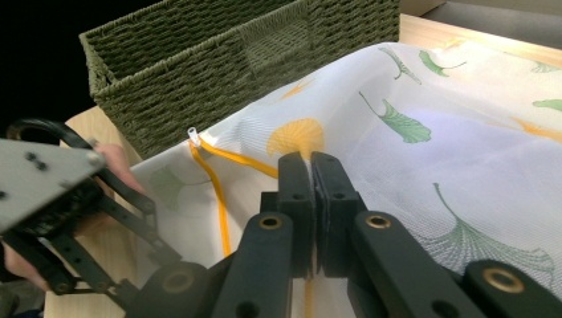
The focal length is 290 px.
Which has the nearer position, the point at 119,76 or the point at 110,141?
the point at 110,141

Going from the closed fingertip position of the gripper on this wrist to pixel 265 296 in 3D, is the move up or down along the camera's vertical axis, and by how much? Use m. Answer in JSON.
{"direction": "down", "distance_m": 0.017}

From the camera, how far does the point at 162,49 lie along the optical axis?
48.6cm

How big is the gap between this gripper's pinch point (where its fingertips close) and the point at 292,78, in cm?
25.6

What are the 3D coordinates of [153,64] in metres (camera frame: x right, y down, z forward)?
(-0.217, -0.161, 0.489)

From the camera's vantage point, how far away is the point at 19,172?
0.473ft

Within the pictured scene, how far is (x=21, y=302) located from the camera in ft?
1.465

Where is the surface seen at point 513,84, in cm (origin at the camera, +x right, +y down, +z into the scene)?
(25.0, -8.0, 30.6)

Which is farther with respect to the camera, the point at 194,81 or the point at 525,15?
the point at 525,15

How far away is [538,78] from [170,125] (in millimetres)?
392

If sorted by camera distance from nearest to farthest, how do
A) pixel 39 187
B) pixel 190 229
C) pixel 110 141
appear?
pixel 39 187, pixel 190 229, pixel 110 141

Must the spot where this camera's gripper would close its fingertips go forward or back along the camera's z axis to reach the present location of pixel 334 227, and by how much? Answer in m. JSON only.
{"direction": "back", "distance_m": 0.034}

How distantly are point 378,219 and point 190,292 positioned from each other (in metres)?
0.046

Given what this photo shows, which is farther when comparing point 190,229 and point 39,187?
point 190,229

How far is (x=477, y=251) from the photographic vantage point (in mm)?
193

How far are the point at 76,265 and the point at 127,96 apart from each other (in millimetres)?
150

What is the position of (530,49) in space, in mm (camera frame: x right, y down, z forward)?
(296, -129, 339)

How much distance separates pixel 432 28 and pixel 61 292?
52.2 centimetres

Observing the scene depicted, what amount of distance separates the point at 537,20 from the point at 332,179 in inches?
56.47

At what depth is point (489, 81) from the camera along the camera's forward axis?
31.6 cm

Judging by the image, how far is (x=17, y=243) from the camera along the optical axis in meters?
0.178

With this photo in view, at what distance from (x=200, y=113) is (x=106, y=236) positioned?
6.31 inches

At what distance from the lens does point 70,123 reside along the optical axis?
19.47 inches

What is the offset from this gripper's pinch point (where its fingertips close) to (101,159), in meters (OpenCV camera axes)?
(-0.109, -0.006, 0.048)

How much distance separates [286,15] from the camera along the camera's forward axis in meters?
0.303

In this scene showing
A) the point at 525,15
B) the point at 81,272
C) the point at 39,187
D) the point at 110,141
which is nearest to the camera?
the point at 39,187

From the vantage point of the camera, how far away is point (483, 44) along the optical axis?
1.208 feet
